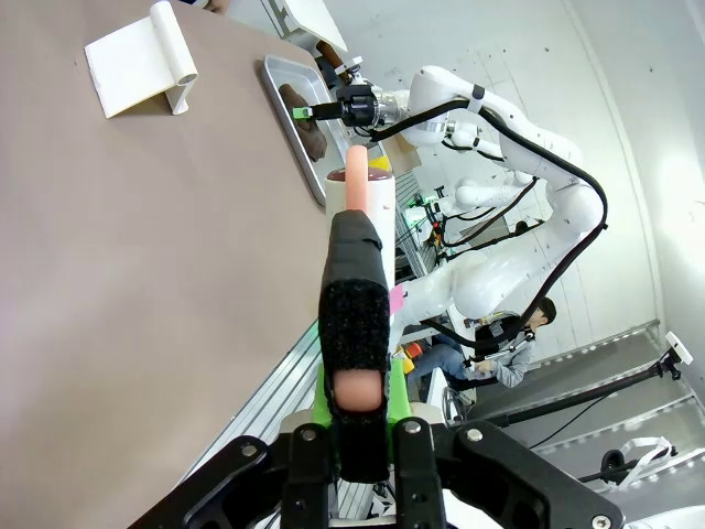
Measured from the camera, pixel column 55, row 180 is 276 millimetres away.
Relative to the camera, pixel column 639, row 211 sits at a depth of 3333 millimetres.
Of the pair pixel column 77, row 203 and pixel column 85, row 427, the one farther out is pixel column 77, row 203.
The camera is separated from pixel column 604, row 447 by 2697 millimetres.
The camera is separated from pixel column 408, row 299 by 1038 millimetres.
